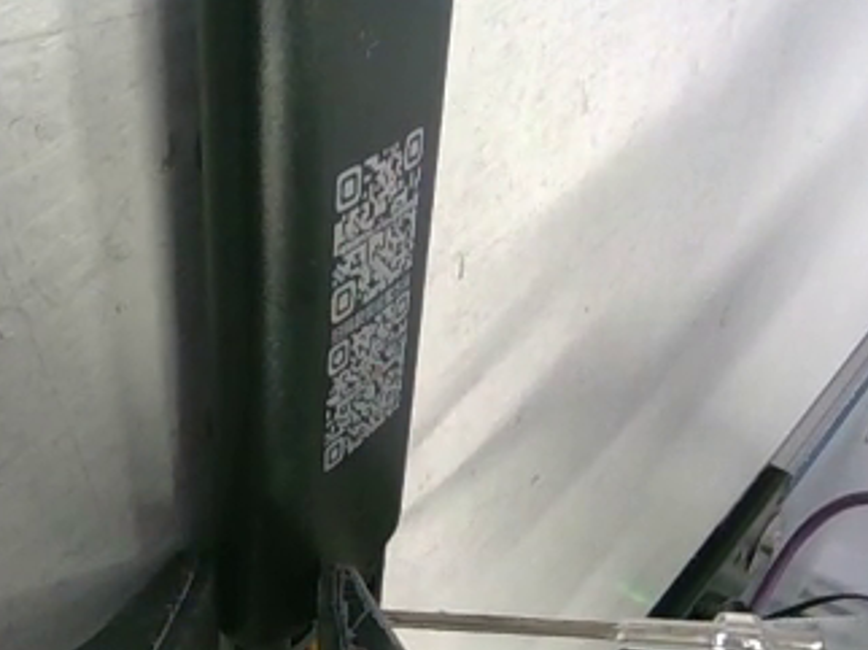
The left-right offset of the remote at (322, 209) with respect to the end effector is 0.3 inches to the right.
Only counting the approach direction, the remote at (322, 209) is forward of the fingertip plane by 0.4 inches.
